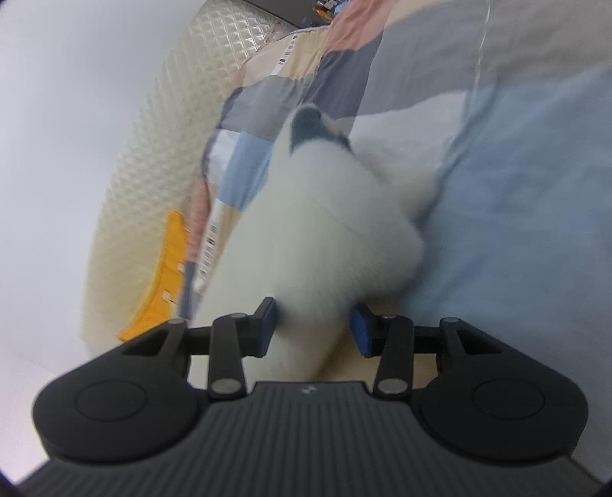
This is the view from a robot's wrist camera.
The range from the camera to the spot at pixel 482,277 is 0.106 metres.
The range from the camera to the spot at pixel 139,100 is 0.980 metres.
The range from the camera to the spot at pixel 108,388 is 0.045 metres.
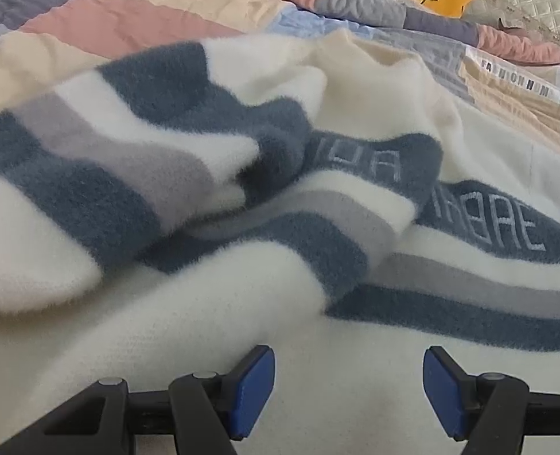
The range from the camera to the spot at pixel 32,31 is 0.351 metres.
The range from the camera to the spot at pixel 313,319 is 0.201 metres.
The range from the camera to the spot at pixel 55,282 is 0.148 metres.
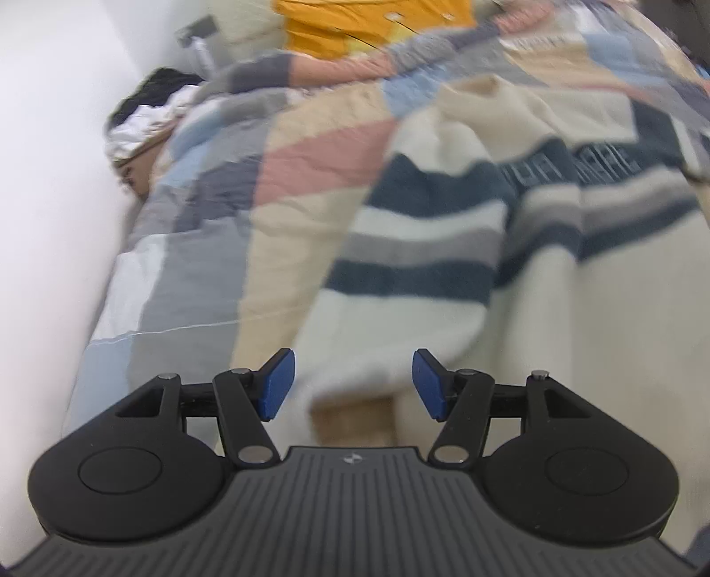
The range from the camera to the spot at pixel 226,240 is 0.434 metres.
The range from the camera to the spot at pixel 484,287 is 0.252 metres.
The range from the camera to the spot at pixel 597,149 is 0.344 metres.
